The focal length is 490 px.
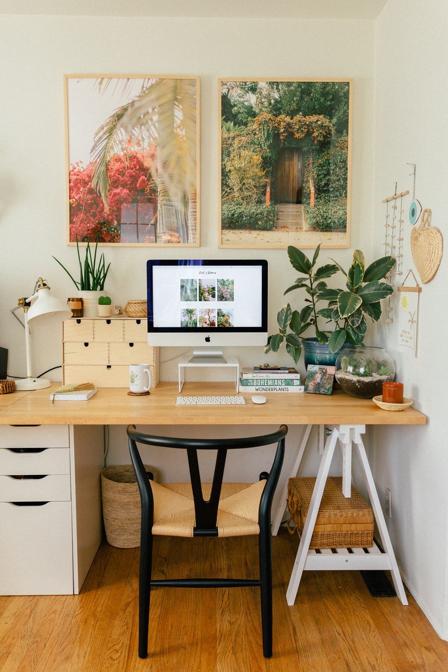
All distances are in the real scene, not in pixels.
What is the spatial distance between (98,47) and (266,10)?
0.84 m

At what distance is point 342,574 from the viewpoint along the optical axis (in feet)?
7.23

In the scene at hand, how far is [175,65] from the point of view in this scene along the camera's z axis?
2449 millimetres

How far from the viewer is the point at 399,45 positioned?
7.00 feet

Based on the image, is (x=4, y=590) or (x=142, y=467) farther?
(x=4, y=590)

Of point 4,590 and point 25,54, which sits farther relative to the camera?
point 25,54

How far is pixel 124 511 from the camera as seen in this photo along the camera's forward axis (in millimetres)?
2346

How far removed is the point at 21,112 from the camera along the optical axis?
246 centimetres

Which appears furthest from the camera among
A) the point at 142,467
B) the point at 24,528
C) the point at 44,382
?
the point at 44,382

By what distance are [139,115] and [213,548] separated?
217cm

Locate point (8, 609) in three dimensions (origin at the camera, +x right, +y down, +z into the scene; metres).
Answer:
(-0.85, 1.07, 1.94)

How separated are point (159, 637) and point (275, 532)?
0.89 metres

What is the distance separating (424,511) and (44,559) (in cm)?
154

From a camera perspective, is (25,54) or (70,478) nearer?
(70,478)

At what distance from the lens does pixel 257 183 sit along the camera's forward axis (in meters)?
2.49

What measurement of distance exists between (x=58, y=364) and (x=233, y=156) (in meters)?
1.40

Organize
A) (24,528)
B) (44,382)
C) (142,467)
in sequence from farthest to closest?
(44,382) > (24,528) > (142,467)

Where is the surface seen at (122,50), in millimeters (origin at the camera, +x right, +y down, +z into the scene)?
(-501, -1413, 2438)

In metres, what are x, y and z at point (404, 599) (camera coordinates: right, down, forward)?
(0.72, 1.05, 1.97)

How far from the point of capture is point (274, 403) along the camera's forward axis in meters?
2.09

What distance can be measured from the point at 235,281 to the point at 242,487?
3.06ft

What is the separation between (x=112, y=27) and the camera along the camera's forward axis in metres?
2.43

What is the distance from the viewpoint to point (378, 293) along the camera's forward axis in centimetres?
210
